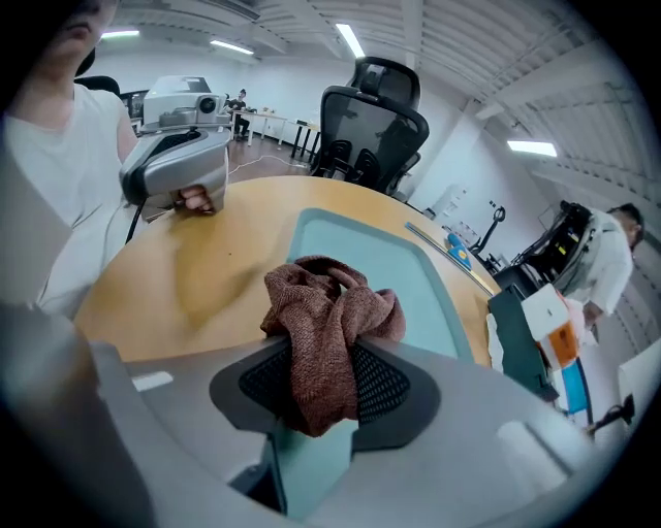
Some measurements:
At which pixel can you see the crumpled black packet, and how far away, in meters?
crumpled black packet not visible
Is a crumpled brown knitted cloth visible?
yes
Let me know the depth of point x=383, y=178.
0.671 m
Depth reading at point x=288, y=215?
0.226 m
